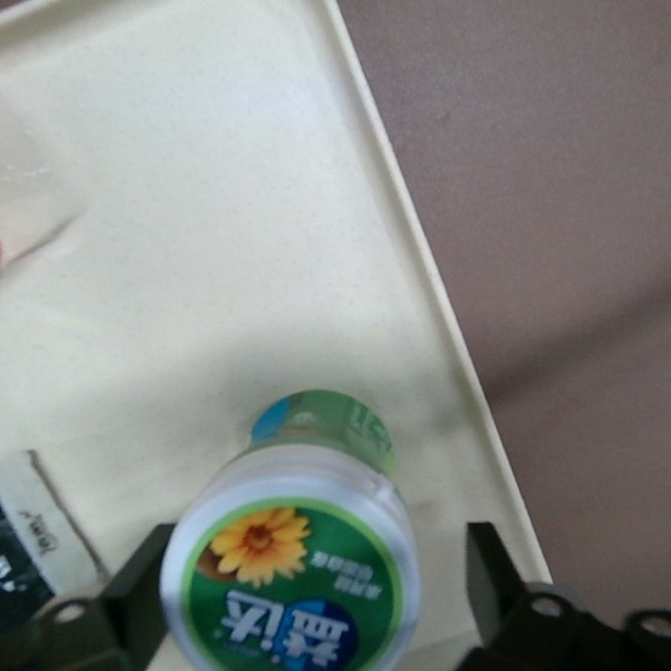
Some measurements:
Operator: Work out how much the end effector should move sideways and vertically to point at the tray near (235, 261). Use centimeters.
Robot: 3.3 cm to the left and 7.7 cm up to line up with the tray.
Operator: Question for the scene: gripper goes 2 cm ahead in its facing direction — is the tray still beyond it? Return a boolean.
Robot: true
